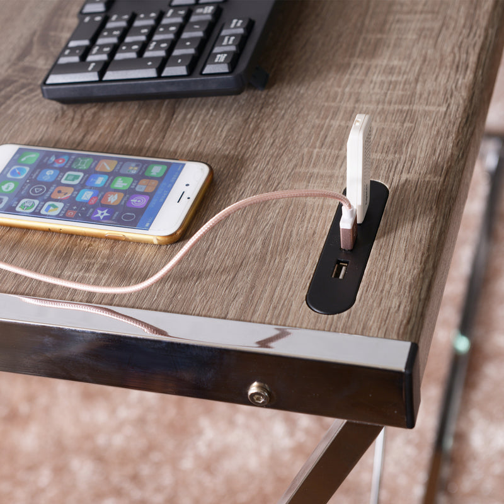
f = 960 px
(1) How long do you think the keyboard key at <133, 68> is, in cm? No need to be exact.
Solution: It comes to about 3 cm.
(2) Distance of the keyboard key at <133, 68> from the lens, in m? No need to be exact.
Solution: That's 0.56 m.
